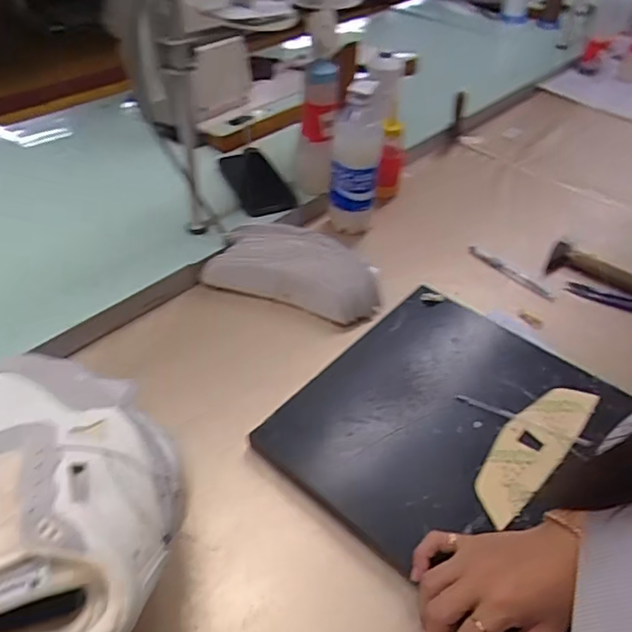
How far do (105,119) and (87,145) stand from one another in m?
0.06

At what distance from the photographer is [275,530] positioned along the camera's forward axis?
0.48 metres

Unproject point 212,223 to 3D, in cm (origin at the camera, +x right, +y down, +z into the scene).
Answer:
(-13.9, -12.4, 74.8)

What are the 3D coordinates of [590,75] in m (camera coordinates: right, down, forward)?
(0.600, -0.526, 1.221)

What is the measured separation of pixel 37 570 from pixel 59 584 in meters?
0.01

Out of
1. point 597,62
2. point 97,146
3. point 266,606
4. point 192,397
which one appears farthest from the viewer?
point 597,62

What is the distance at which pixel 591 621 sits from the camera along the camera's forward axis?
30.0 centimetres

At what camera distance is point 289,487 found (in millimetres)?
512

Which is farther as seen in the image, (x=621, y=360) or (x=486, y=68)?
(x=486, y=68)

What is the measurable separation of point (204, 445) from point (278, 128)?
61.5cm

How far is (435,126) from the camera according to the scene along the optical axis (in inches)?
53.88

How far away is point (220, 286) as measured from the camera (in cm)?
69.7

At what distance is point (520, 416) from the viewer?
55.1cm

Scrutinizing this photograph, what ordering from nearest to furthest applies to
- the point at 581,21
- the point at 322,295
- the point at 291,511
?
the point at 291,511 < the point at 322,295 < the point at 581,21

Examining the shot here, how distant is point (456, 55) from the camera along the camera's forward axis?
4.469 feet

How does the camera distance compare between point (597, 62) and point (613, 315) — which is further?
point (597, 62)

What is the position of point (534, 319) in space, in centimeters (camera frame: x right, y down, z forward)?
(26.6, 0.5, 67.8)

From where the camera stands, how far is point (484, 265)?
30.03 inches

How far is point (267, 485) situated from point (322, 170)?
1.518ft

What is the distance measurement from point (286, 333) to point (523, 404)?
273 millimetres

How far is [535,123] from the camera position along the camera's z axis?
3.555 feet

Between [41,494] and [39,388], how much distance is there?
0.324 ft

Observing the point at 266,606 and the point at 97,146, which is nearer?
the point at 266,606
